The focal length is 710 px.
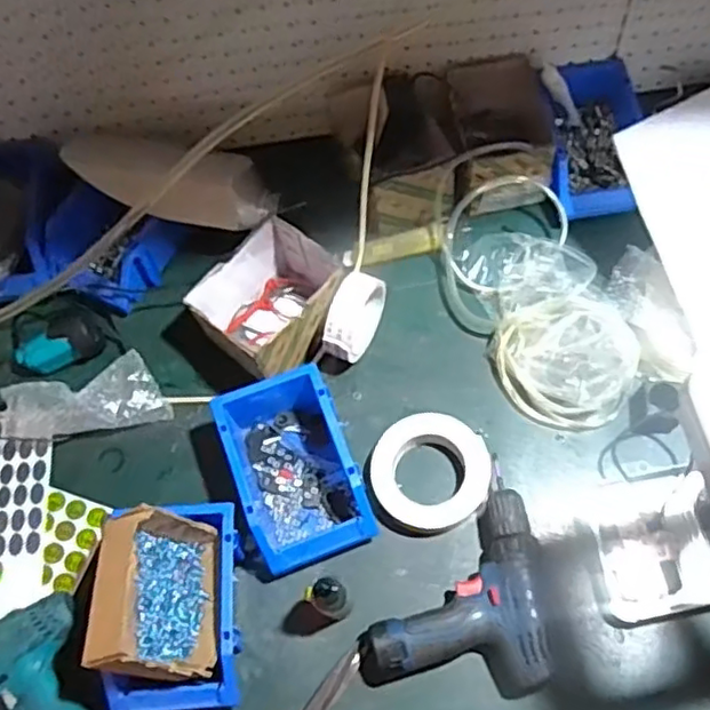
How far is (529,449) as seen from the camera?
75.9cm

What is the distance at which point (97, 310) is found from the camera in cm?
84.5

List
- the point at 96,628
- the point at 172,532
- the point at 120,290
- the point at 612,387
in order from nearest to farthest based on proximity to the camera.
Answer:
the point at 96,628
the point at 172,532
the point at 612,387
the point at 120,290

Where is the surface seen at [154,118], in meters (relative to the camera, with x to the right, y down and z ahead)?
(-0.237, -0.281, 0.910)

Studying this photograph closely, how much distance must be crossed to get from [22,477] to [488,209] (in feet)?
2.001

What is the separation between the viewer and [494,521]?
0.691m

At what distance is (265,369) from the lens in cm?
75.8

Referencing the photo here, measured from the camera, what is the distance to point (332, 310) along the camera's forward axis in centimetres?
75.9

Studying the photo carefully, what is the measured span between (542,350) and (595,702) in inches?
14.39

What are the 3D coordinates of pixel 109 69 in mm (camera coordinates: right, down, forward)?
(-267, -311, 842)

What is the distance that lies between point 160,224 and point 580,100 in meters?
0.530

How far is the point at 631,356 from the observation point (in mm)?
755

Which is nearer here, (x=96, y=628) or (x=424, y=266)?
(x=96, y=628)

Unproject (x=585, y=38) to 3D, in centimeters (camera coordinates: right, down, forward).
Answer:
(27.2, -36.9, 85.0)

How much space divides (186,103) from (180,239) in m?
0.157

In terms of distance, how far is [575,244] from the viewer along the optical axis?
0.863m

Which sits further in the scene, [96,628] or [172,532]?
[172,532]

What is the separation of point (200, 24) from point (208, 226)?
22.1 cm

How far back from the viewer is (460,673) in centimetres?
68.3

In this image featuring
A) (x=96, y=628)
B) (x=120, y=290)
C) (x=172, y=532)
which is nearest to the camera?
(x=96, y=628)

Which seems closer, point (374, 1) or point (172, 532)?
point (172, 532)

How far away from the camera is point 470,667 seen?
68.3 centimetres

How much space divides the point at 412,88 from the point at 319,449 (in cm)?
43.6
